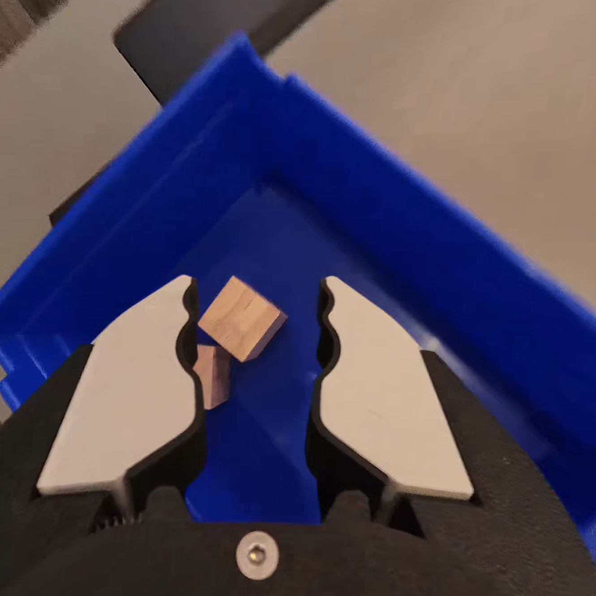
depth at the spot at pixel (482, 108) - 25.8 cm
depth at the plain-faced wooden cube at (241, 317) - 22.0 cm
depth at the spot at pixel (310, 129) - 18.7 cm
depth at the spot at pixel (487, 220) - 25.0 cm
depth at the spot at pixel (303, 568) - 4.8 cm
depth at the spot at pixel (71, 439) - 6.4 cm
